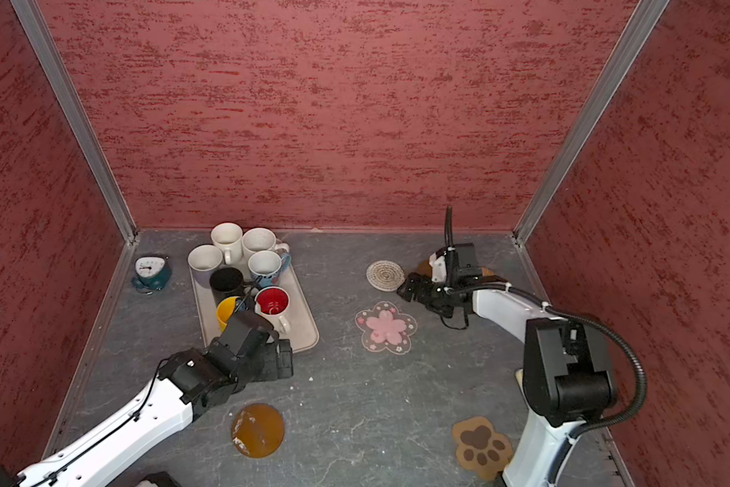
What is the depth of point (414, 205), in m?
1.19
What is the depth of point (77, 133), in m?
1.00
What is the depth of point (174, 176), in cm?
112.4
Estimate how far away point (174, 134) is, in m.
1.02
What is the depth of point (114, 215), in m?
1.20
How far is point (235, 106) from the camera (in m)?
0.95
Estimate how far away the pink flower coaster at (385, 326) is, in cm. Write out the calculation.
Physical size ≈ 15.1 cm
Endpoints: (355, 321), (415, 331)
Size in pixels = √((415 - 355)² + (331 - 321)²) = 61 px
Focal length ≈ 410 px
Distance = focal length × physical size / size in pixels = 410 × 15.1 / 61 = 101.5 cm
